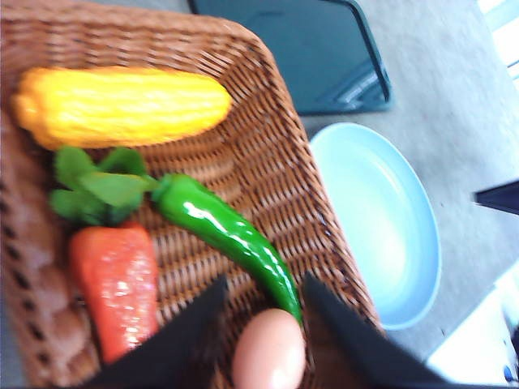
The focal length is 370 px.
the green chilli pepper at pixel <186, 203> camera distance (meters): 0.225
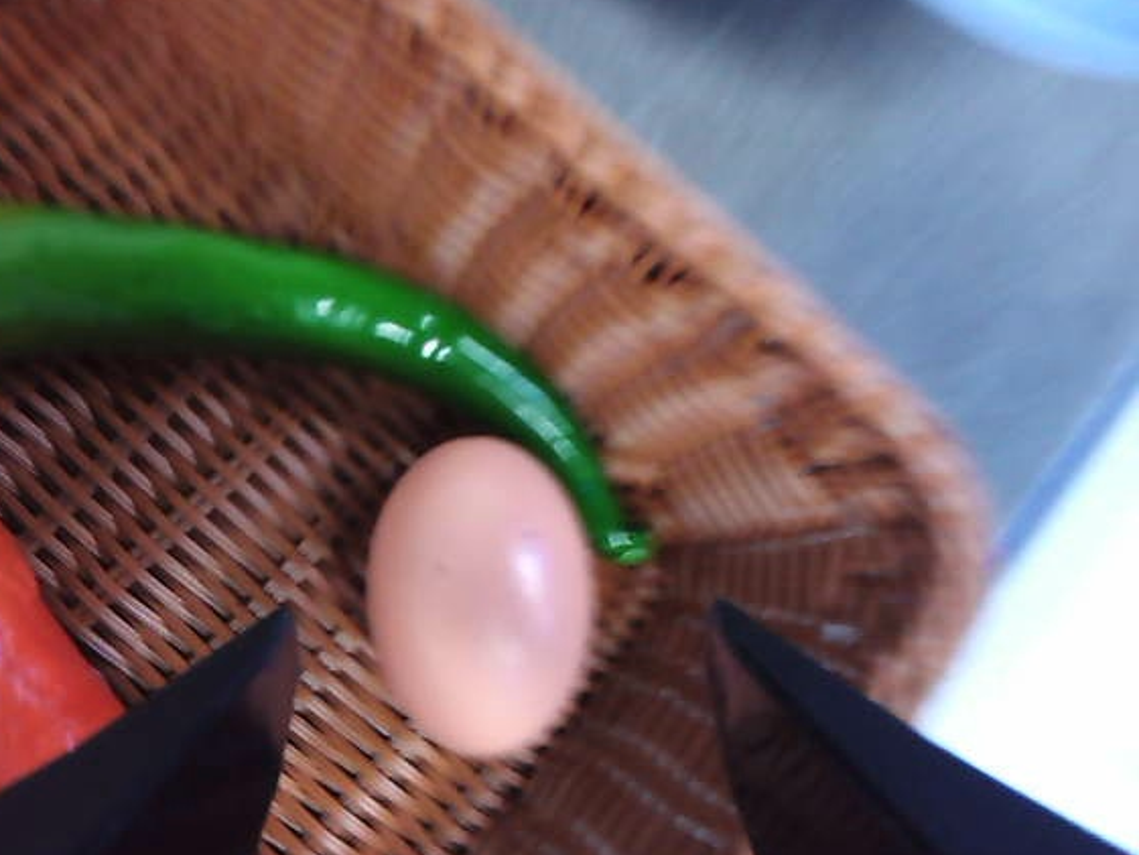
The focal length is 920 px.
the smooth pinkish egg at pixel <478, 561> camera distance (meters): 0.168
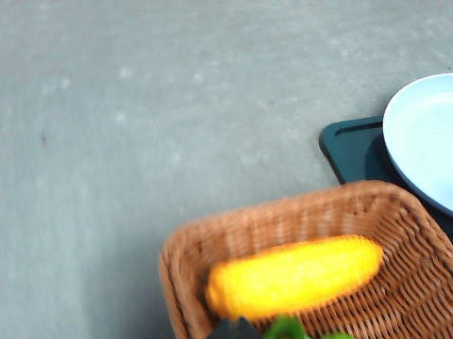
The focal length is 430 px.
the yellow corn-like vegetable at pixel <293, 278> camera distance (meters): 0.285
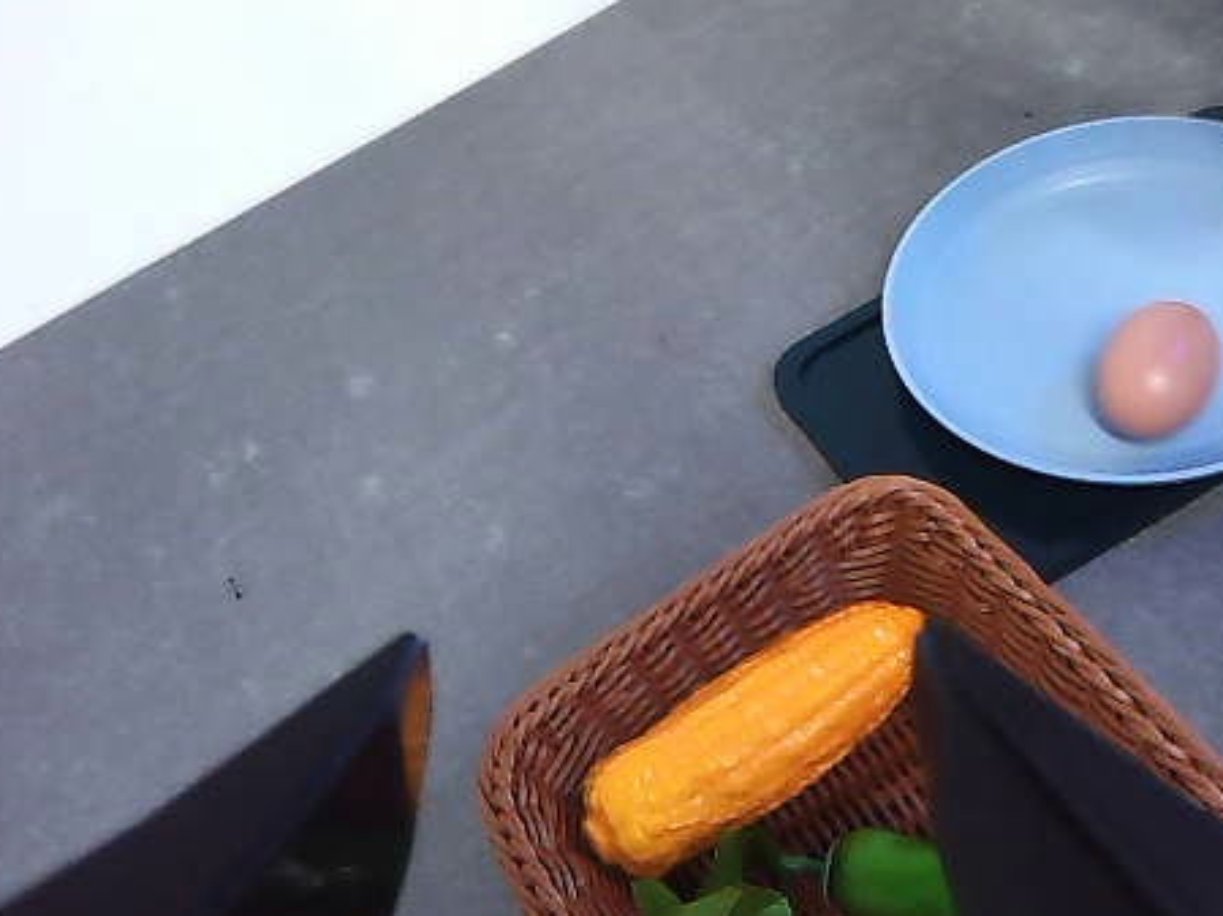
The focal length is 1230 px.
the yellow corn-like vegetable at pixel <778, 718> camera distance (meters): 0.420
